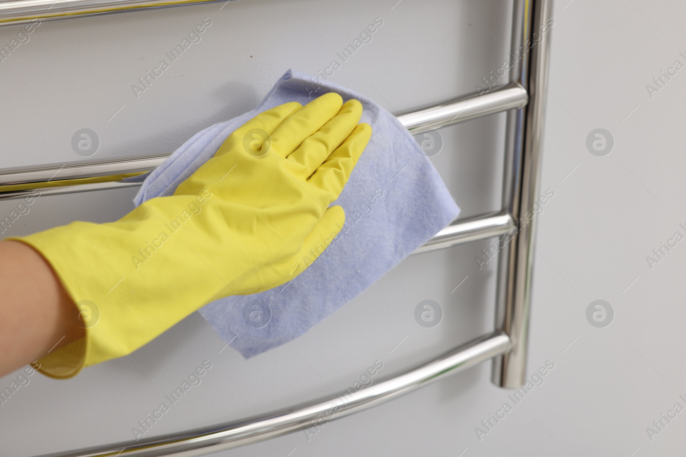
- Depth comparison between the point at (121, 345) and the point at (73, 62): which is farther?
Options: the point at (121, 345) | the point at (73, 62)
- the point at (73, 62)
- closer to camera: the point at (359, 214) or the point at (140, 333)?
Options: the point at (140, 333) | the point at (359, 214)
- the point at (140, 333)
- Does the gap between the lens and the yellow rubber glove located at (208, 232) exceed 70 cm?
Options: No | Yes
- No
